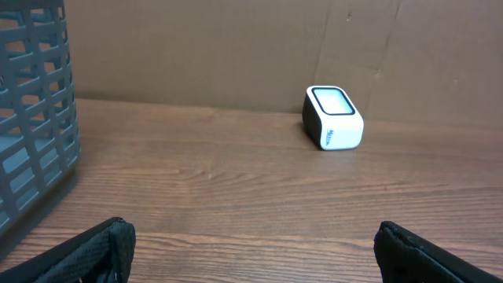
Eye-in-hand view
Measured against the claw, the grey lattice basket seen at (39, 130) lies left.
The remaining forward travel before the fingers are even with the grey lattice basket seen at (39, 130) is 16.1cm.
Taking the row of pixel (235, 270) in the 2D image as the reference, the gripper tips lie above it.
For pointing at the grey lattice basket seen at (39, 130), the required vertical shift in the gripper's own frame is down.
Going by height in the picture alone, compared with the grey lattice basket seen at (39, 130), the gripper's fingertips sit lower.
